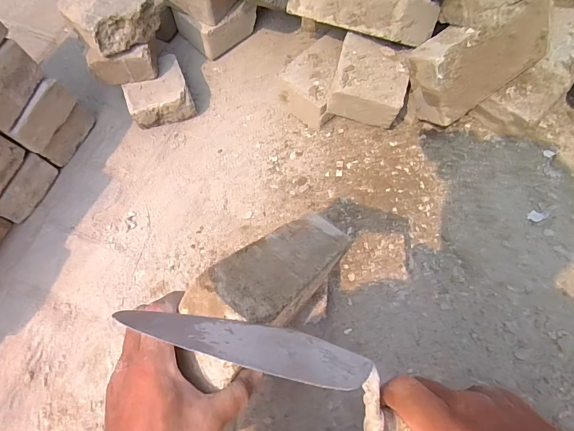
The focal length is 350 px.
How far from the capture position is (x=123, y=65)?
21.45 inches

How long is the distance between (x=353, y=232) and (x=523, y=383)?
0.292 metres

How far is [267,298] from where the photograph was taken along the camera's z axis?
256mm

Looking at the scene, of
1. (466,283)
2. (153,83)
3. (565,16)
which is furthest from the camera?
(565,16)

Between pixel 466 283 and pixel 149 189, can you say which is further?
pixel 149 189

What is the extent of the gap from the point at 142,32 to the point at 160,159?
0.635 ft

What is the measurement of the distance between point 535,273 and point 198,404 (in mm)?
490

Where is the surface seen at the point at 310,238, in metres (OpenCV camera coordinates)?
(0.025, 0.024, 0.366)

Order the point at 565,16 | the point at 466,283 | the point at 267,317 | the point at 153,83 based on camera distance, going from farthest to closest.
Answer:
the point at 565,16 > the point at 153,83 > the point at 466,283 > the point at 267,317

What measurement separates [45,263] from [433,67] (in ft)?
2.040

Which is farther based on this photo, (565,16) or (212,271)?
(565,16)

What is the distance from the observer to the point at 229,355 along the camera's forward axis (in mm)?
159

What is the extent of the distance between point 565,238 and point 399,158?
0.871ft

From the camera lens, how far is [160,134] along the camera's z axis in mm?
619

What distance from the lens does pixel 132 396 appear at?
0.234 meters

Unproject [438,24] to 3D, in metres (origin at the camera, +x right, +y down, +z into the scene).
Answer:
(0.221, -0.278, 0.515)

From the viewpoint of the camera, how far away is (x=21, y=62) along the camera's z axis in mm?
466

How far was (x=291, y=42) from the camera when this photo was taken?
695 mm

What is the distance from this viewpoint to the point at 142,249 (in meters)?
0.551

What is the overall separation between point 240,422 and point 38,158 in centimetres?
48.7

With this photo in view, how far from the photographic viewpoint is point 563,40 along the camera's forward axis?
0.575 meters

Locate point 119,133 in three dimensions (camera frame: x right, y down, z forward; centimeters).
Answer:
(-29.3, -14.3, 61.7)

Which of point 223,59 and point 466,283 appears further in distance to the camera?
point 223,59
